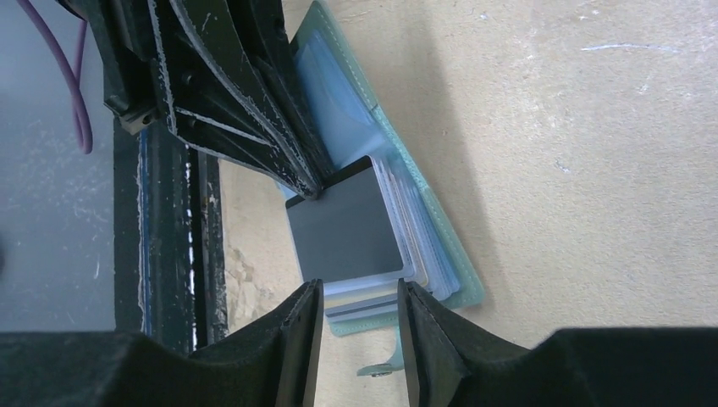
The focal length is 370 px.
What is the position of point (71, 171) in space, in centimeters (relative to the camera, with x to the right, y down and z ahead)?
(-33.0, -4.0, 40.8)

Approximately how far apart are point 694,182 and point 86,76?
1.737ft

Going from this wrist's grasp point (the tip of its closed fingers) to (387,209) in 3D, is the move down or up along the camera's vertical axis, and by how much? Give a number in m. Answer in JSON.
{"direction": "up", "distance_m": 0.035}

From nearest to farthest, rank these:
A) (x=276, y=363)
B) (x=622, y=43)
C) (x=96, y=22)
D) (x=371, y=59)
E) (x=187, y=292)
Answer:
(x=276, y=363), (x=96, y=22), (x=622, y=43), (x=371, y=59), (x=187, y=292)

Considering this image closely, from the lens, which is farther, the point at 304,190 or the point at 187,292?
the point at 187,292

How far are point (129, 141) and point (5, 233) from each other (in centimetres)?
31.0

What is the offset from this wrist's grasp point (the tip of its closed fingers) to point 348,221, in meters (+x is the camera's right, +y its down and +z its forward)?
(-0.006, -0.029, 0.039)

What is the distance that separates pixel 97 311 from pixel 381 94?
353mm

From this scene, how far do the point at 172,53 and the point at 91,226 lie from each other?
318mm

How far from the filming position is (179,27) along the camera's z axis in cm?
14.3

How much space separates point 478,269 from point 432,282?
0.033 meters

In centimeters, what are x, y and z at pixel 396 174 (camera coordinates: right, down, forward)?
(1.5, -1.6, 17.4)

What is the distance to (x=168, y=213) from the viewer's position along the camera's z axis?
31.8 centimetres

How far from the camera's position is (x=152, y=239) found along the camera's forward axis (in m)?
0.326

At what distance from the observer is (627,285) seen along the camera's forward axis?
6.17 inches

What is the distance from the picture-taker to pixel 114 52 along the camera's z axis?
14.9 cm

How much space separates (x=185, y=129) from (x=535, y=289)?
19.1cm

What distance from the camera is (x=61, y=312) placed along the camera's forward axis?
1.308 ft

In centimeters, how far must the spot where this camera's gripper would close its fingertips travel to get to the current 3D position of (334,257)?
5.2

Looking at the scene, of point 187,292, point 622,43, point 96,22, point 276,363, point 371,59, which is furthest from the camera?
point 187,292

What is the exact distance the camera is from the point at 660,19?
0.157m

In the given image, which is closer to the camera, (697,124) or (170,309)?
(697,124)

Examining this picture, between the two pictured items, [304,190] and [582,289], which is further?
[304,190]

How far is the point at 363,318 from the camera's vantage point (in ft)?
0.652

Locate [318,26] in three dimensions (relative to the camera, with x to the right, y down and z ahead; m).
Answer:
(-0.023, -0.087, 0.177)

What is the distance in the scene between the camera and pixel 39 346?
0.107ft

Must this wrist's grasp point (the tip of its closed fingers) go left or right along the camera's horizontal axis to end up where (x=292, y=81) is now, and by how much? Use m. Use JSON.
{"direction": "left", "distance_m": 0.032}
